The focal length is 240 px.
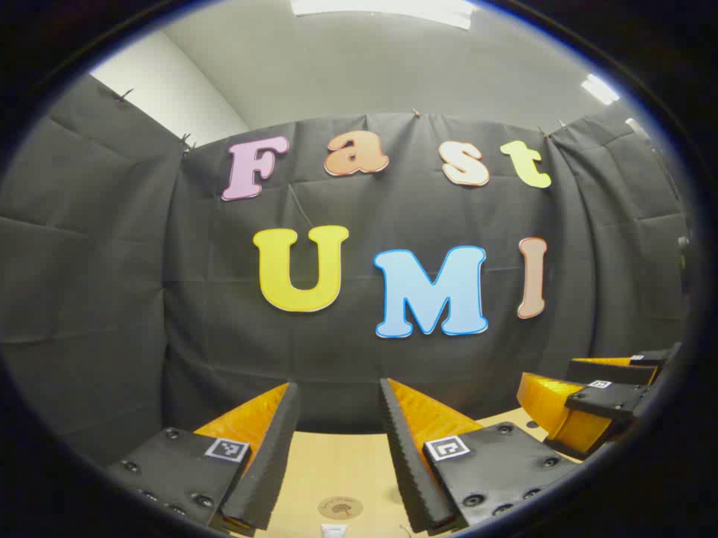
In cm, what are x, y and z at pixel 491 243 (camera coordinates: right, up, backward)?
(52.4, 11.2, -83.0)

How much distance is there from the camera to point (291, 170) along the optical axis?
919 mm

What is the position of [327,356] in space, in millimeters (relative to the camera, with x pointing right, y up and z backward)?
(-109, -360, -803)

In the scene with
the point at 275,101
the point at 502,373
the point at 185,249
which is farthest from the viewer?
the point at 275,101

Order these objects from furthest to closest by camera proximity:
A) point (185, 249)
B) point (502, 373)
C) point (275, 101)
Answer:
point (275, 101) → point (185, 249) → point (502, 373)

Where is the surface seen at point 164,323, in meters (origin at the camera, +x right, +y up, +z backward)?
(-0.910, -0.292, -0.813)

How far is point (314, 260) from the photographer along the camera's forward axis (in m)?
0.85

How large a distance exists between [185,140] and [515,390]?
2.49 m

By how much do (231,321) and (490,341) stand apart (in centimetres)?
101.7

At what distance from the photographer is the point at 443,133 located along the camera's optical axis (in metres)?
0.92

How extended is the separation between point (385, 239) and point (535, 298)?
685 mm

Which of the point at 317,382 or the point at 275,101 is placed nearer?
the point at 317,382

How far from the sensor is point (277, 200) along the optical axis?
89.3 centimetres

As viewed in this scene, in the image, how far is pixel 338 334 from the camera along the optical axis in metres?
0.81

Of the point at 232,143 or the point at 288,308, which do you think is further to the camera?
the point at 232,143

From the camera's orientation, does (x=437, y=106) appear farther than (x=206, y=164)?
Yes

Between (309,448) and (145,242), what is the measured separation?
1.18 meters

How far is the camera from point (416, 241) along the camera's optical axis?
846 mm

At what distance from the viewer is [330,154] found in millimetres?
924

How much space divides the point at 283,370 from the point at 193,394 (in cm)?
54.0

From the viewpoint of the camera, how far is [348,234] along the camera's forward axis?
85.8 centimetres

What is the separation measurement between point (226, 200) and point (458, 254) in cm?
100.9

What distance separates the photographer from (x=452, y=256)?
32.19 inches
